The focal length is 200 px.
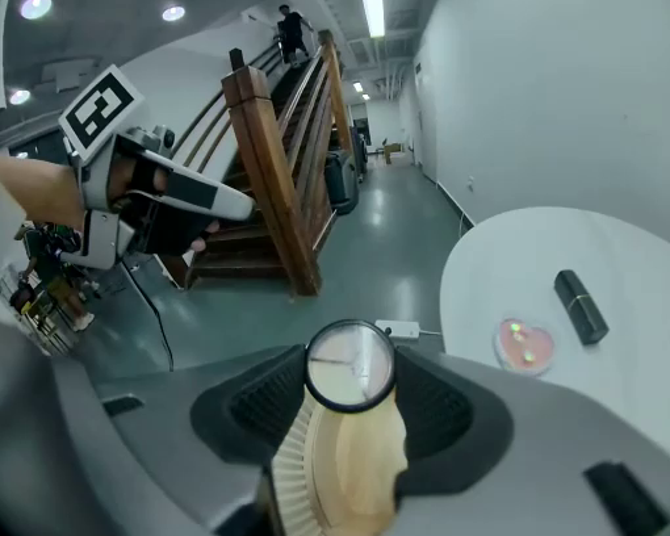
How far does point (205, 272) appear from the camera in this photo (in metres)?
1.803

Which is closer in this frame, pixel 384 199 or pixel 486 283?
pixel 486 283

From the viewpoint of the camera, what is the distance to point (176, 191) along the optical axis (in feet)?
0.415

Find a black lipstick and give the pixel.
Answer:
(581, 305)

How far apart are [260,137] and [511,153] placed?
4.235 ft

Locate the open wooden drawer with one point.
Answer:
(354, 473)

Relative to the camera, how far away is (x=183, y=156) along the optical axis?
67.14 inches

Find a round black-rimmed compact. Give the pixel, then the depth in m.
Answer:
(351, 367), 0.100 m

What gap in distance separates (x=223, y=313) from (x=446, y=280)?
5.232ft

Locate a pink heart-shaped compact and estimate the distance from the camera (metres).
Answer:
(524,344), 0.111 metres

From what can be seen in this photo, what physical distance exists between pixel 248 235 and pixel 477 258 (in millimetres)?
1776

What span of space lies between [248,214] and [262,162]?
85.0 cm

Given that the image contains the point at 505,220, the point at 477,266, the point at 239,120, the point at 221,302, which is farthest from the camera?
the point at 221,302

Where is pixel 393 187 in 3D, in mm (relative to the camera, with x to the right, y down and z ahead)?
(938, -1307, 2954)

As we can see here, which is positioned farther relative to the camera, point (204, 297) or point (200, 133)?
point (200, 133)

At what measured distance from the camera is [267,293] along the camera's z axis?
4.922 feet

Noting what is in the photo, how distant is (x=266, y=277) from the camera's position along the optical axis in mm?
1608

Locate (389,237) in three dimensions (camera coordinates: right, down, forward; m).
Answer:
(0.505, -0.284, 1.774)

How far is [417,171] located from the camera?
139.18 inches

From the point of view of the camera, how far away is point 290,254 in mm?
1170

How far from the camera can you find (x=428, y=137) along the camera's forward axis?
251.1cm
